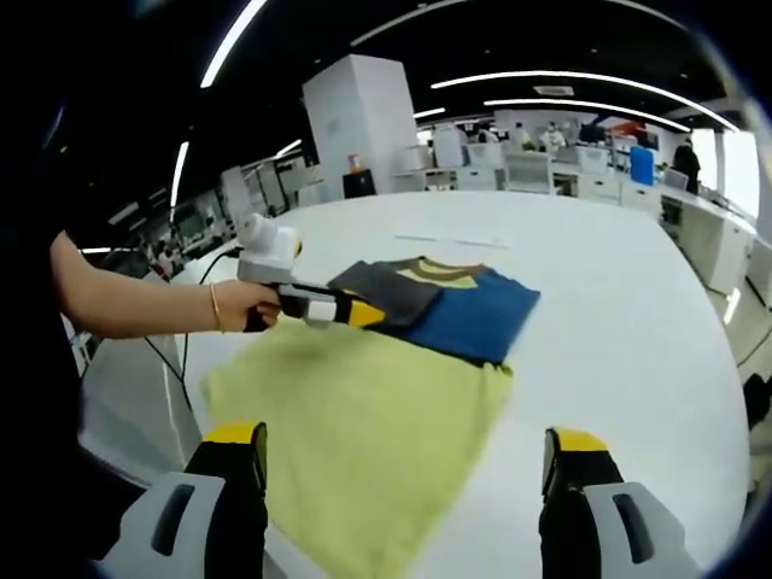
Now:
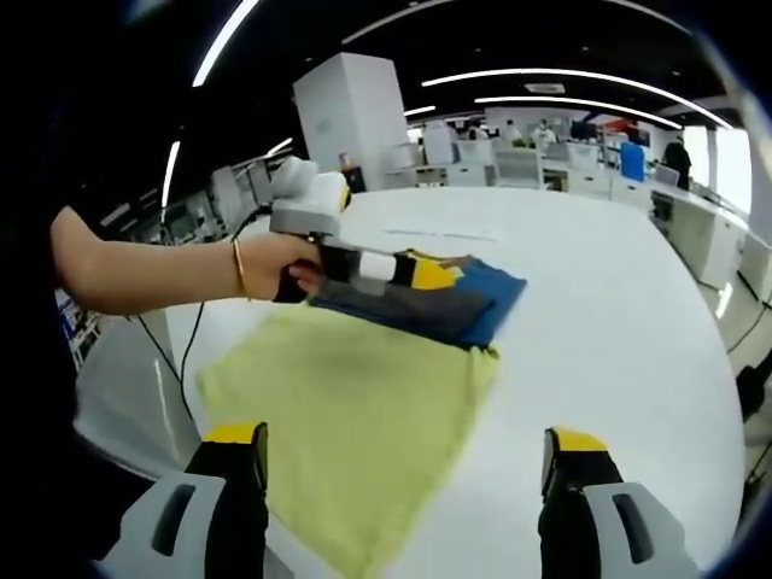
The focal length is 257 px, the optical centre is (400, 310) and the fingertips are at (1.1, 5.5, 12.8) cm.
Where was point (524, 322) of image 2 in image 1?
[537, 334]
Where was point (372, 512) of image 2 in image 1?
[378, 527]
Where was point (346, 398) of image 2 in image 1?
[352, 412]
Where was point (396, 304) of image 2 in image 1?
[406, 316]
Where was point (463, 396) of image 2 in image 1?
[475, 412]
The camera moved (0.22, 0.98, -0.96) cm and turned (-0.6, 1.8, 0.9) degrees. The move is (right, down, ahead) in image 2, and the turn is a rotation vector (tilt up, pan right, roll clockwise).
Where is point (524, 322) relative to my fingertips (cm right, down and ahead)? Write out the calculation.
Match in image 1: (537, 334)
Lens distortion: small
Corrected for the turn = (537, 334) rotated by (0.6, -1.8, -0.9) degrees = (527, 329)
Disparity in y = 329 − 322 = 7 px, too small to triangulate
Depth by eye ≈ 27.3 cm
Right of the camera ≈ 14.4 cm
Down from the camera ≈ 1.5 cm
From the fingertips = (right, down, depth) − fingertips = (14.4, 1.5, 27.3) − (1.1, 5.5, 12.8) = (13.3, -4.0, 14.5) cm
Would the fingertips close on that exact spot? no
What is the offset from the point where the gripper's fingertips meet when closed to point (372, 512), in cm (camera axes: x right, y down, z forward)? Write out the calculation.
Match in image 1: (378, 527)
Lens distortion: too large to triangulate
Depth by eye ≈ 14.1 cm
Right of the camera ≈ -2.0 cm
Down from the camera ≈ 14.6 cm
From the fingertips = (right, down, depth) − fingertips = (-2.0, 14.6, 14.1) − (1.1, 5.5, 12.8) = (-3.1, 9.1, 1.3) cm
Would the fingertips close on that exact spot? no
